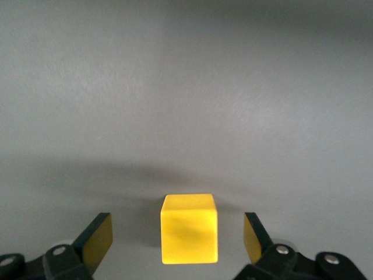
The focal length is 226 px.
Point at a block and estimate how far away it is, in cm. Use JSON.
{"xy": [189, 229], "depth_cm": 19.6}
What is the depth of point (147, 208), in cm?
24.7
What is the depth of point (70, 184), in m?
0.24
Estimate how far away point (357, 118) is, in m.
0.24
